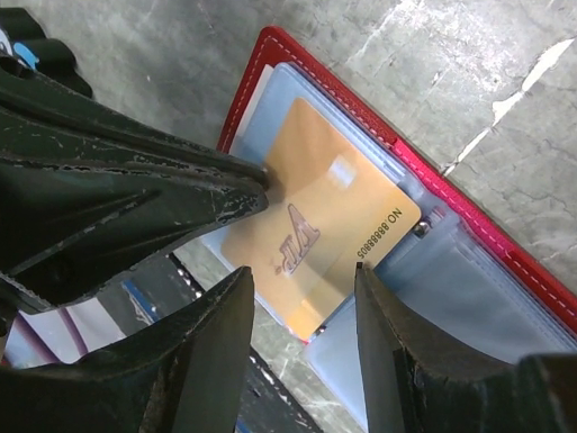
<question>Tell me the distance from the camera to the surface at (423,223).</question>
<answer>Relative to the camera, the surface at (423,223) sits at a depth of 130 millimetres.</answer>
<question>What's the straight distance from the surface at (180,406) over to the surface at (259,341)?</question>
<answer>The surface at (180,406) and the surface at (259,341) sit about 150 millimetres from each other.</answer>
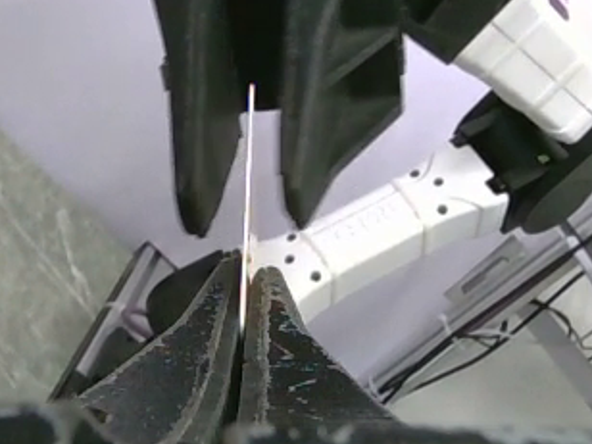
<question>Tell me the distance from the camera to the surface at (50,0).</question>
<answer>Relative to the camera, the surface at (50,0) sits at a depth of 736 millimetres.</answer>
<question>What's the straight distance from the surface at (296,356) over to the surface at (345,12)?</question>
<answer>The surface at (296,356) and the surface at (345,12) sit about 130 millimetres from each other.</answer>
